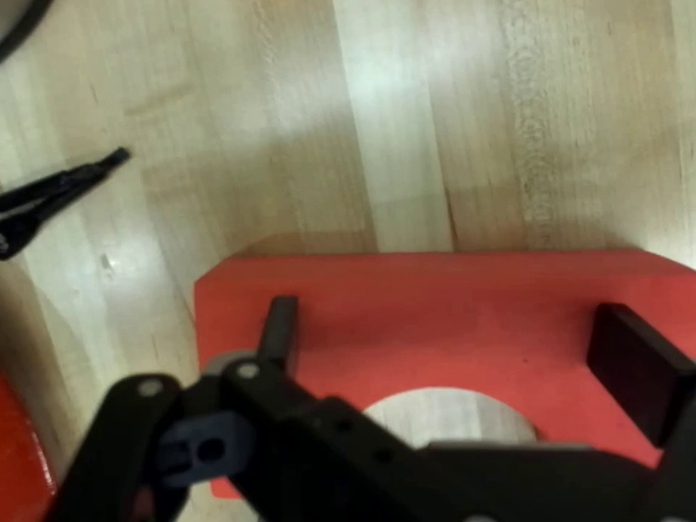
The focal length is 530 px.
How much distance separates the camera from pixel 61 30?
0.605ft

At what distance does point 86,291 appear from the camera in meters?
0.205

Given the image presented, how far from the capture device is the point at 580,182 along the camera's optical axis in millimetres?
183

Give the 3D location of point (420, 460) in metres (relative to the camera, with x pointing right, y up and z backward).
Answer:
(0.011, -0.031, -0.082)

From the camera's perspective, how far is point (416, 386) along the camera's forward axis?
0.168 meters

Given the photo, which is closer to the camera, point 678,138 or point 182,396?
point 182,396

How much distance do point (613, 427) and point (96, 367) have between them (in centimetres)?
18.8

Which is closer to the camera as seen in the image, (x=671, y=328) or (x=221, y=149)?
(x=671, y=328)

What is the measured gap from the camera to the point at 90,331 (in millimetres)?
208

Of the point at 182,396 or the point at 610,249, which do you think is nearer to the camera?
the point at 182,396

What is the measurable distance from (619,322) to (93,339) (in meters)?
0.186

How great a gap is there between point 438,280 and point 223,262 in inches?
2.95

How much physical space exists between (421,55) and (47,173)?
141 mm

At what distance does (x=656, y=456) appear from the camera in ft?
0.545

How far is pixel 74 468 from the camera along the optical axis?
8.4cm

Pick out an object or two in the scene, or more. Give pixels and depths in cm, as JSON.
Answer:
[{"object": "red block", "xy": [436, 318], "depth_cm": 16.1}]

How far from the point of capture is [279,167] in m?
0.189

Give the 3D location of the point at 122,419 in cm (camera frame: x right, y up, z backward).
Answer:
(-4.0, -2.8, -9.5)
